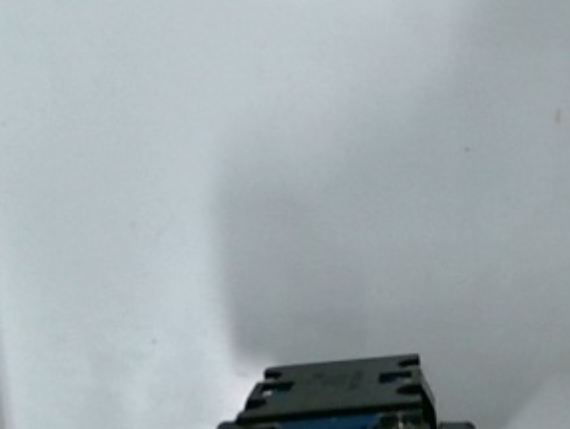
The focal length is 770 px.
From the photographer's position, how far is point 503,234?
16.7 cm

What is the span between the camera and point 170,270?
0.607ft

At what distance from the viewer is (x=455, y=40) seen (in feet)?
0.531

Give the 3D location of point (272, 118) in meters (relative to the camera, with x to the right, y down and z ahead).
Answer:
(-0.002, -0.021, 0.172)

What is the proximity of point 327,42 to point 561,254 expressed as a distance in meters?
0.069

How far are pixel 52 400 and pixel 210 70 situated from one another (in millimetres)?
90

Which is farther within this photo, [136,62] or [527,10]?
[136,62]

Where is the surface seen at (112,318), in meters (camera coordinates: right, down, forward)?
(-0.040, 0.024, 0.191)

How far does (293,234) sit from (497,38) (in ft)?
0.204

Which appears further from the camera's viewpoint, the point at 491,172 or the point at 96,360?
the point at 96,360

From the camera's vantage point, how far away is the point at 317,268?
0.176 metres

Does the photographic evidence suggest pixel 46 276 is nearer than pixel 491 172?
No

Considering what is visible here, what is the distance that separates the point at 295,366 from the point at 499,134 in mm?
67

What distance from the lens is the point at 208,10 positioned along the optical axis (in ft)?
0.566

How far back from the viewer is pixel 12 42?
0.184 m

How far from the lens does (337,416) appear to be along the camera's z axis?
0.140 m

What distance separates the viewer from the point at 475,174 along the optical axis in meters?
0.165

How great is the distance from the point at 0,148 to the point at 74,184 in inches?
0.77

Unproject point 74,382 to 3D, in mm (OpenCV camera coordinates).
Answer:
(-50, 40, 197)

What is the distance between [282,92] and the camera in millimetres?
171

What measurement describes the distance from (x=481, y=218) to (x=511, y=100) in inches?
1.05
